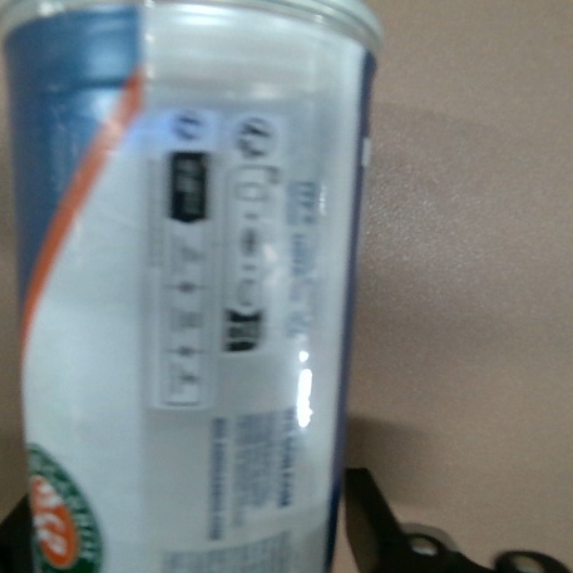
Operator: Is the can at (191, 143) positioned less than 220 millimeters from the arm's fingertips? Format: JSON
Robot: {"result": true}
